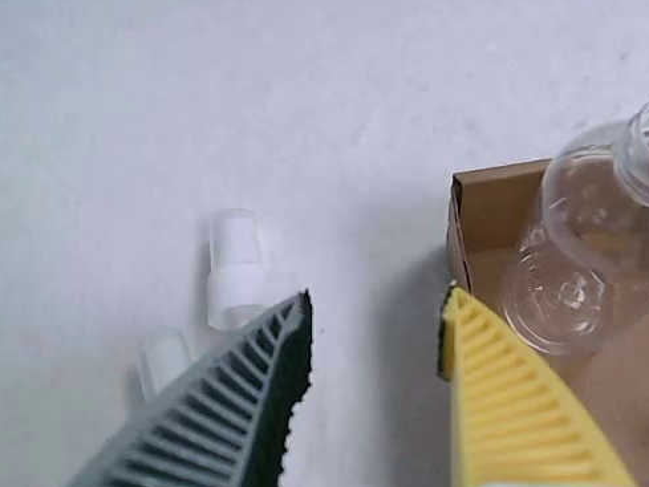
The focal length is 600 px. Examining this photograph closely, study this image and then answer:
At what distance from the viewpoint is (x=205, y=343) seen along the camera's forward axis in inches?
9.17

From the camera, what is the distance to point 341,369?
0.732ft

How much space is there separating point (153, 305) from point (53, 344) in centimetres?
3.9

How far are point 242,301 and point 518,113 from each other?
144mm

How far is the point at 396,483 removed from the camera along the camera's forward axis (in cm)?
20.7

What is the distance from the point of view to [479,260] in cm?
23.4

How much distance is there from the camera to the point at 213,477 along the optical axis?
8.6 cm

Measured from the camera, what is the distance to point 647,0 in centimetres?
27.8

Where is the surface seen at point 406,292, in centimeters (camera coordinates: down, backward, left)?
(1.9, -23.3, -3.2)

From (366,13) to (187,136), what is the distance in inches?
4.16

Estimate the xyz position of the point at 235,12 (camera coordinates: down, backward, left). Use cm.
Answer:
(-11.5, -29.7, 4.4)

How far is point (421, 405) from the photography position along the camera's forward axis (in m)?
0.216

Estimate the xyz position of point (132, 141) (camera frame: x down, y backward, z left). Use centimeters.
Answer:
(-4.6, -27.2, 8.6)

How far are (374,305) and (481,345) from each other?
11.5 centimetres

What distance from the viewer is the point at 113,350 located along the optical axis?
9.22 inches

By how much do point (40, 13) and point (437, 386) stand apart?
26.6cm

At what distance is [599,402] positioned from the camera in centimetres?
20.9

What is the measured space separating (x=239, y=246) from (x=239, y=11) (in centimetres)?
13.2
